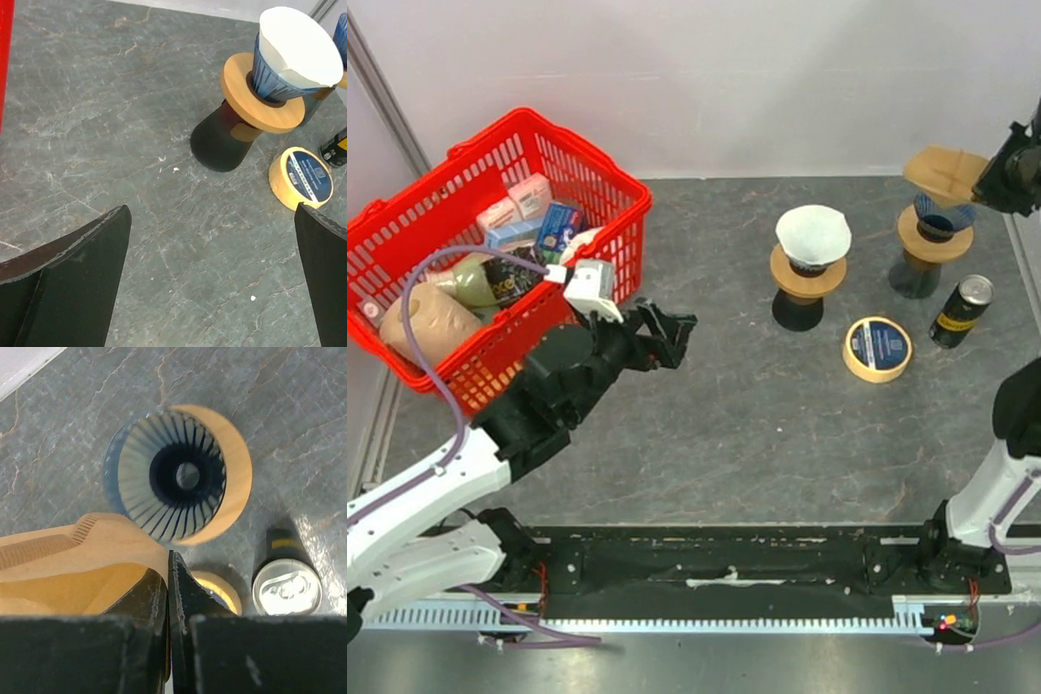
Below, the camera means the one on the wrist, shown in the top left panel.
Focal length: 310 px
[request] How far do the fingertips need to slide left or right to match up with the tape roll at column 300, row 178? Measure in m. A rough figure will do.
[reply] 0.14 metres to the right, more or less.
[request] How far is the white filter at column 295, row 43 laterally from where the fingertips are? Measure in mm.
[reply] Maybe 84 millimetres to the right.
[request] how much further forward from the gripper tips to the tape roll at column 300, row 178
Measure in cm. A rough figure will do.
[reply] I'd say 23 centimetres.
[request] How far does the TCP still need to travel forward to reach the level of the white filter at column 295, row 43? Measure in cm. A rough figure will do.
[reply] Roughly 23 centimetres ahead of the tips.
